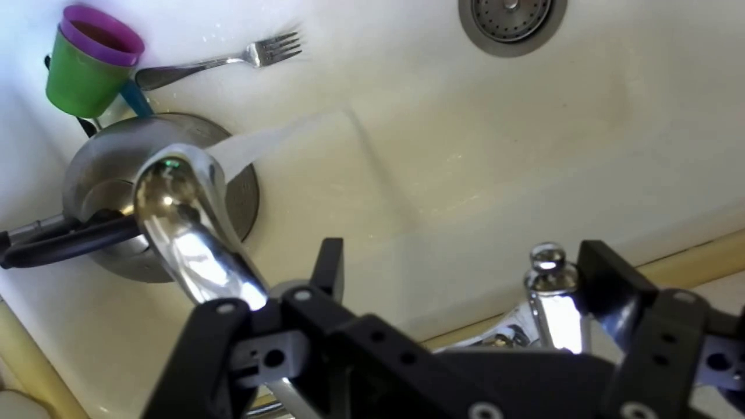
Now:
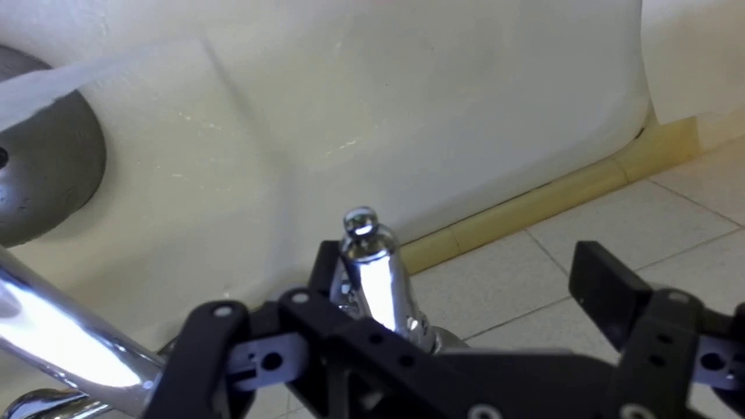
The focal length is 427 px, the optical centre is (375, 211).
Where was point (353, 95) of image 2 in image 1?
[479, 154]
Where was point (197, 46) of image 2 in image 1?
[343, 114]
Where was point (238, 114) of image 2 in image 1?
[372, 172]
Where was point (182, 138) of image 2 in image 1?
[322, 192]
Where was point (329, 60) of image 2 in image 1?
[458, 123]
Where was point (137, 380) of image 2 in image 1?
hidden
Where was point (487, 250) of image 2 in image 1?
hidden
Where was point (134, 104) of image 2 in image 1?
[287, 163]
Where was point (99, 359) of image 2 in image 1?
hidden
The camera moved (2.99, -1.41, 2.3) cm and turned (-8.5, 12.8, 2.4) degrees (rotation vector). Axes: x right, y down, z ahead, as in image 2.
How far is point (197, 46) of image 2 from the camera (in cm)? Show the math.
Match in image 1: (343, 114)
Lens distortion: small
Corrected for the turn = (343, 114) rotated by (8.5, -12.8, -2.4) degrees = (234, 42)
Disparity in x = 234 − 197 = 37 px
Pixels from centre = 234 − 375 = -141 px
Depth = (focal length × move right − pixels from centre × move ahead) ÷ disparity = (427 × 2.99 − (-141) × 2.3) ÷ 37 = (1276.73 − (-324.3)) ÷ 37 = 1601.03 ÷ 37 = 43.3 cm
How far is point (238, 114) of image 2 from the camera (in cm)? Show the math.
Match in image 1: (372, 172)
Lens distortion: small
Corrected for the turn = (372, 172) rotated by (8.5, -12.8, -2.4) degrees = (270, 107)
Disparity in x = 270 − 238 = 32 px
Pixels from centre = 270 − 375 = -105 px
Depth = (focal length × move right − pixels from centre × move ahead) ÷ disparity = (427 × 2.99 − (-105) × 2.3) ÷ 32 = (1276.73 − (-241.5)) ÷ 32 = 1518.23 ÷ 32 = 47.4 cm
